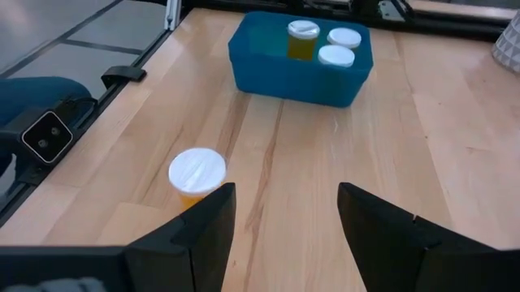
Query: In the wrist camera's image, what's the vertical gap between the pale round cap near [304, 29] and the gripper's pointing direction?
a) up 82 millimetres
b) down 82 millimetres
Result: a
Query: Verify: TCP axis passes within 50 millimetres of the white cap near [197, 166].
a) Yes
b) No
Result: b
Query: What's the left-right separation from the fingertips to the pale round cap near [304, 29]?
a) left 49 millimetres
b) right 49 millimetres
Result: b
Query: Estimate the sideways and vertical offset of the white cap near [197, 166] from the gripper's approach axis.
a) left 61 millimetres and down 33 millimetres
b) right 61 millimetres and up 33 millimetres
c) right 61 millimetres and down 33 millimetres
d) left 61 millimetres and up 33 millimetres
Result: a
